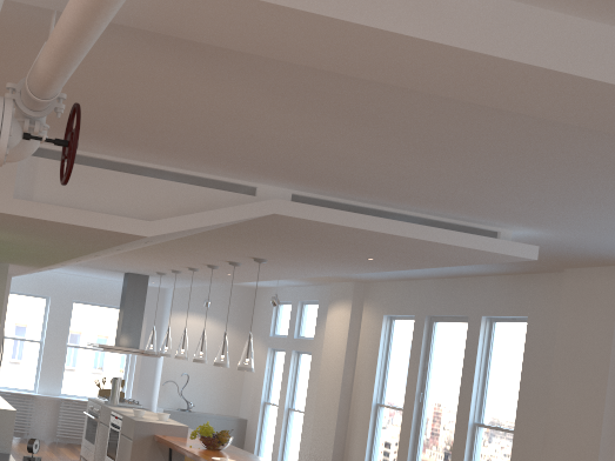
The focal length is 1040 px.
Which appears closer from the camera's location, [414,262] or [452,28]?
[452,28]

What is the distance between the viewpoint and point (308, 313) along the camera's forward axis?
46.2 ft

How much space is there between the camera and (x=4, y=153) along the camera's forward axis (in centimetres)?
312

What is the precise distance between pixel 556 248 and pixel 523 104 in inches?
161

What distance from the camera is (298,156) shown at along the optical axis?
5.37 m

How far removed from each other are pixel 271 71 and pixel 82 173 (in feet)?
7.83

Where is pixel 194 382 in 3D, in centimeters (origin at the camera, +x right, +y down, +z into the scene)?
(-170, 230, 1556)

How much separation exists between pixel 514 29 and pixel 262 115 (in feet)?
5.26

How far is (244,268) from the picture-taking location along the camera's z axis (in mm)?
10365

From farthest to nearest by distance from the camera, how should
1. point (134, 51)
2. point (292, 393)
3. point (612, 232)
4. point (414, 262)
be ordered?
point (292, 393), point (414, 262), point (612, 232), point (134, 51)

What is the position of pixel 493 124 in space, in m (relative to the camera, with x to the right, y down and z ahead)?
(0.73, -0.42, 4.25)

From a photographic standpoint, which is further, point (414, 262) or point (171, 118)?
point (414, 262)

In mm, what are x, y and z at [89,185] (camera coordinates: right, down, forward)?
(-1248, -262, 5934)

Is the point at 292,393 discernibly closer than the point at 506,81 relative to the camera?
No

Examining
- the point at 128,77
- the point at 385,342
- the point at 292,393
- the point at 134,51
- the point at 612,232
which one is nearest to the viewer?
the point at 134,51

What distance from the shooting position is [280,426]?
1413cm

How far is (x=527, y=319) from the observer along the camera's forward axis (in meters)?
9.38

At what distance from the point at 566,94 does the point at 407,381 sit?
7.83 metres

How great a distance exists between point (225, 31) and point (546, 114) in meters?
1.21

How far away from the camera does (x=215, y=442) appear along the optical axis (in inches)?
395

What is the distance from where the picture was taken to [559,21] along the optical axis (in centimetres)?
323

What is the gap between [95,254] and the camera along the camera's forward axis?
847 cm

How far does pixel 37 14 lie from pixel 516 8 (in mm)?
1542
